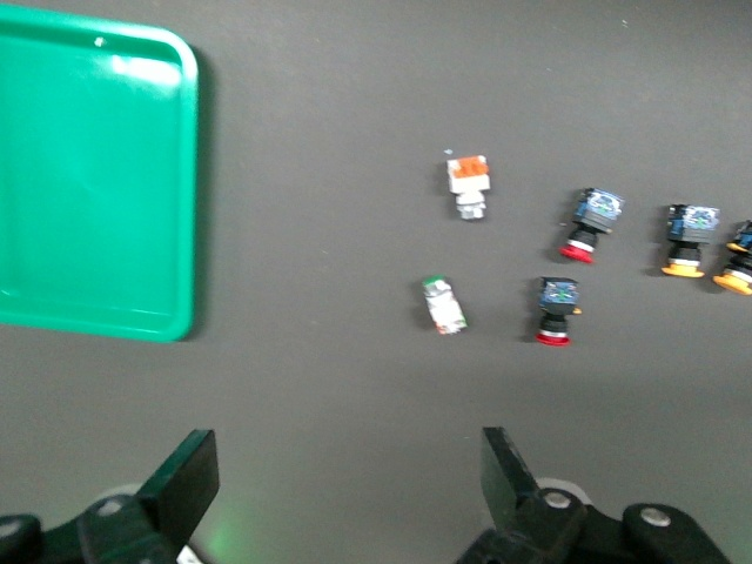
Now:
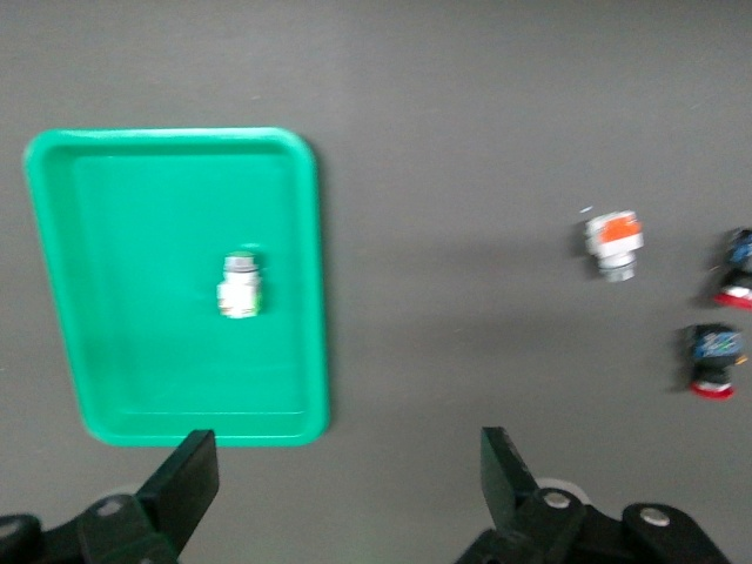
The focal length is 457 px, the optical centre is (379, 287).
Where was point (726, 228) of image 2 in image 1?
[574, 186]
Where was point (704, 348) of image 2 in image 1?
[546, 295]
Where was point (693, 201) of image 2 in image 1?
[544, 157]
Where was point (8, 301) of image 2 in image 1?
out of view
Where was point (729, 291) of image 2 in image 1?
[570, 245]
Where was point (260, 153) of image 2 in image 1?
[152, 56]
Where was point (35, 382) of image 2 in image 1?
out of view
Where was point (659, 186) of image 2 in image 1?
[514, 138]
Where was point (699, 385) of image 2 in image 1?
[541, 333]
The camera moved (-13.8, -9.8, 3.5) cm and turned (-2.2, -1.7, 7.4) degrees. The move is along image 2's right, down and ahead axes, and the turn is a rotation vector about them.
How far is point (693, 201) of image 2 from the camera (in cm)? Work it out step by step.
In image 1: (544, 157)
Lens distortion: small
Corrected for the turn = (544, 157) rotated by (2.2, 1.7, -7.4) degrees = (542, 115)
Parallax in x = 542 - 693 = -151 px
Pixels from centre = 542 - 379 = 163 px
Depth = (focal length * move right - pixels from centre * move ahead) / parallax = (457 * (-13.8) - 163 * 3.5) / (-151) = (-6306.6 - 570.5) / (-151) = -6877.1 / (-151) = 45.5 cm
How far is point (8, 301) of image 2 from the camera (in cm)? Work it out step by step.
In image 1: out of view, so can't triangulate
Depth ≈ 47.9 cm
